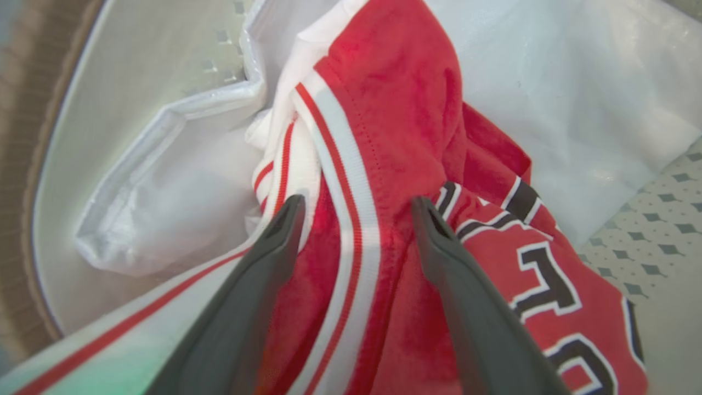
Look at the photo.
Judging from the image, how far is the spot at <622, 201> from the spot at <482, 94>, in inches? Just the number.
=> 4.3
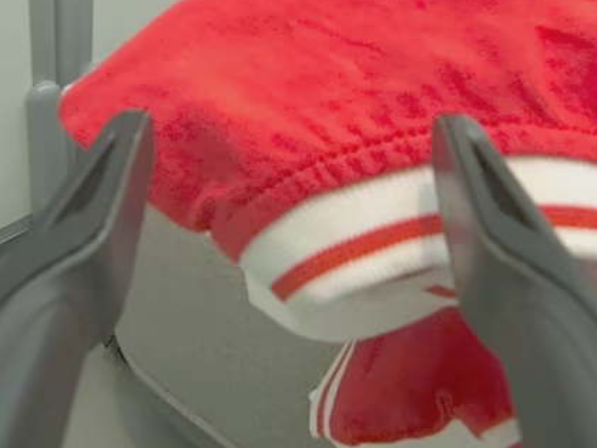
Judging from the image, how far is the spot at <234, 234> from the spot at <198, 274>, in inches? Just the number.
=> 14.6
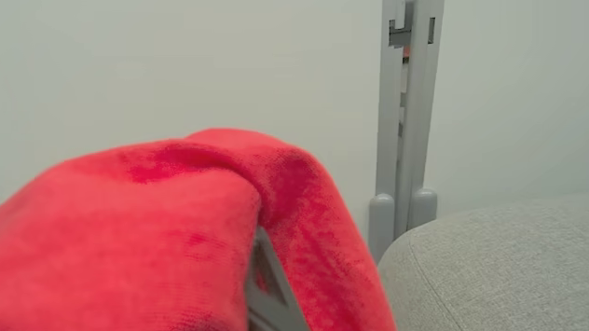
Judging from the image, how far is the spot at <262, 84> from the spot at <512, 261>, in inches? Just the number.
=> 15.9
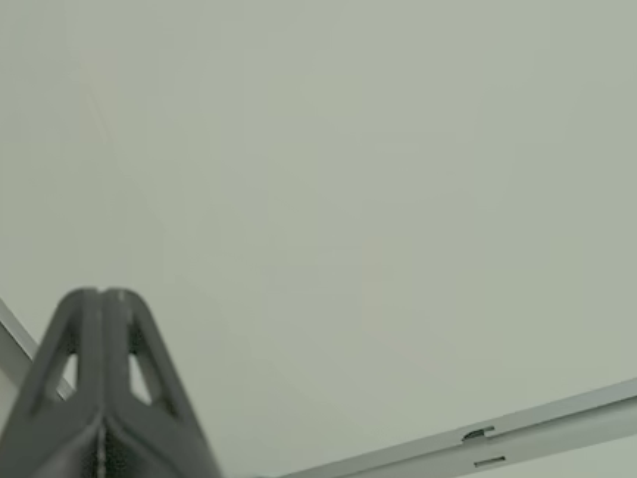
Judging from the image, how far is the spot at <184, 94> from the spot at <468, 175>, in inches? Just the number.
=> 10.5
